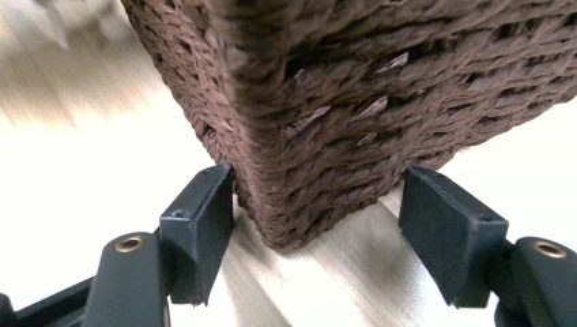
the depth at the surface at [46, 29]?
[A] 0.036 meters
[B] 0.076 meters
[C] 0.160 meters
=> [C]
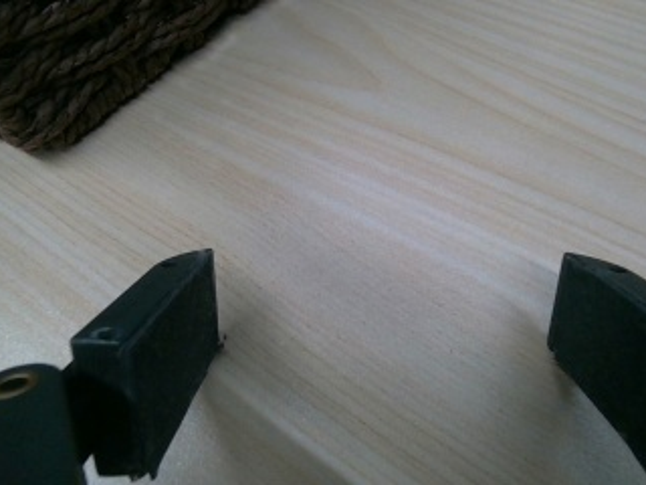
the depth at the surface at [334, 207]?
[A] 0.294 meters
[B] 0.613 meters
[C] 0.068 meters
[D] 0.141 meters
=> [D]
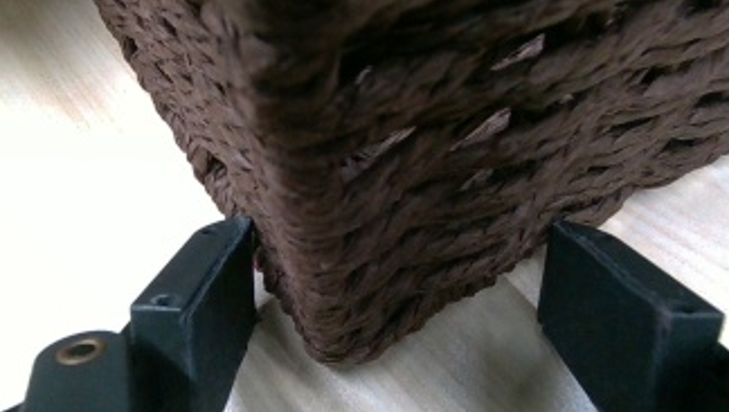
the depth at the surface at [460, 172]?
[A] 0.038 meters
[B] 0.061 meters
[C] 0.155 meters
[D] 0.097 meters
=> [B]
